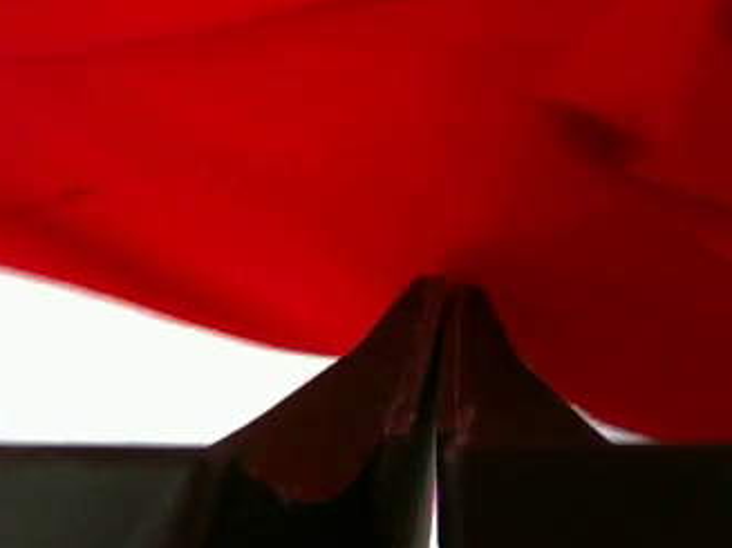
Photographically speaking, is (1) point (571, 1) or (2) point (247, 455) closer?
(2) point (247, 455)

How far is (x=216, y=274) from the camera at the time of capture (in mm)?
193

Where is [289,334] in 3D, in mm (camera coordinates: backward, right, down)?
(-196, -16, 13)

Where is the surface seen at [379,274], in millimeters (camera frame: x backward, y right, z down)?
(-178, 3, 0)

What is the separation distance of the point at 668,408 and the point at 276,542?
136 millimetres

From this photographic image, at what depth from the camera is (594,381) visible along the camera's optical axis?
16.8 cm

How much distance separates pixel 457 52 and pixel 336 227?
48mm

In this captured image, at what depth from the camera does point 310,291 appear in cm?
18.7

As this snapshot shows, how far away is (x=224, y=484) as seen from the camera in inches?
1.46

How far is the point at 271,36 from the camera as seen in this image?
15.3cm

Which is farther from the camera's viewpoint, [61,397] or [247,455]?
[61,397]

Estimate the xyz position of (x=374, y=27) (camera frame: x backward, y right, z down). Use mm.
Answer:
(-145, 2, -41)

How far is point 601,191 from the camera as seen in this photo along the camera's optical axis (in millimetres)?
145

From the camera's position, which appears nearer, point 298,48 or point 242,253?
point 298,48

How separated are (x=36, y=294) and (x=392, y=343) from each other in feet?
0.478

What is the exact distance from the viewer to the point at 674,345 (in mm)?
158

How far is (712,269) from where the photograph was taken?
0.146 meters

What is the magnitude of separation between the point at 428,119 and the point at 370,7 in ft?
0.071

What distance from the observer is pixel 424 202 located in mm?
162

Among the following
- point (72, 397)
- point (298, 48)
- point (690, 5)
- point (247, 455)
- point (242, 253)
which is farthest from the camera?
point (72, 397)

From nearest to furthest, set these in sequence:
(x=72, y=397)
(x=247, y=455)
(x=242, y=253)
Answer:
1. (x=247, y=455)
2. (x=242, y=253)
3. (x=72, y=397)

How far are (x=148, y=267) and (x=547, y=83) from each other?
0.338 feet

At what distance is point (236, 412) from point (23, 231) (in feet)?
0.222
